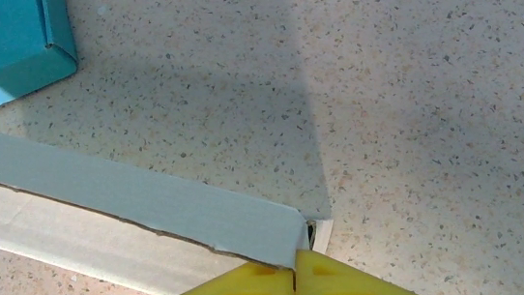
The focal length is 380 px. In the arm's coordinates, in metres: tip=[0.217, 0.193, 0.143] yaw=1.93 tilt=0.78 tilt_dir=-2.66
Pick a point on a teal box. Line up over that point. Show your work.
Teal box: at (28, 49)
Going straight down, the gripper lands at: (324, 261)
Gap right in the image ≈ -0.191 m
Gap up in the image ≈ 0.135 m
Image right, in the arm's axes = (cos(yaw), sin(yaw)) = (cos(1.93), sin(1.93)) = (-0.352, 0.936)
Image up, in the arm's axes = (-sin(yaw), cos(yaw)) = (-0.936, -0.352)
Move = gap right * image right + gap up * image up = -0.191 * (-0.352, 0.936) + 0.135 * (-0.936, -0.352) = (-0.059, -0.226) m
Target = tip + move = (0.217, 0.193) + (-0.059, -0.226) = (0.158, -0.033) m
Distance to move = sqrt((-0.059)^2 + (-0.226)^2) = 0.234 m
Lined up to begin with (within 0.02 m)? 0.234 >= 0.02, so no
